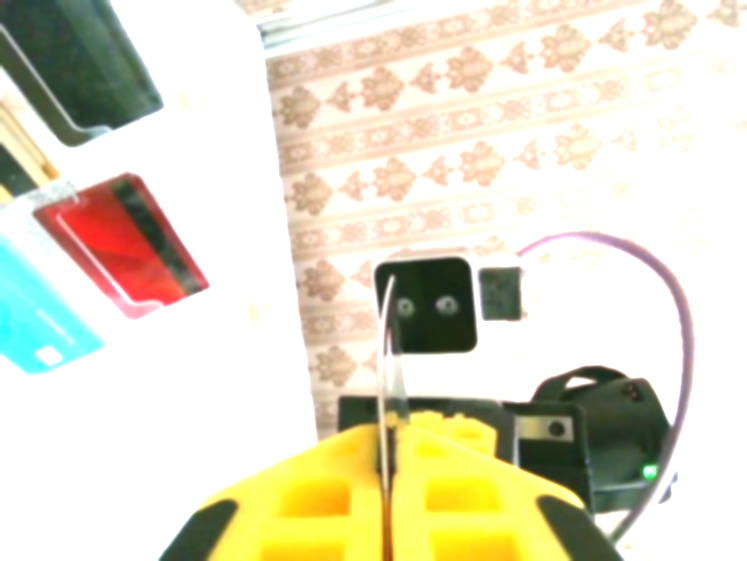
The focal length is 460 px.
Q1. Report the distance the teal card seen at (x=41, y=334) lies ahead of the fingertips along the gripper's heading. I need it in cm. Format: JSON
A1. {"estimate_cm": 13.5}

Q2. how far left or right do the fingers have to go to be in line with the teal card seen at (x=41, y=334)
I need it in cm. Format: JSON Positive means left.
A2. {"left_cm": 18.3}

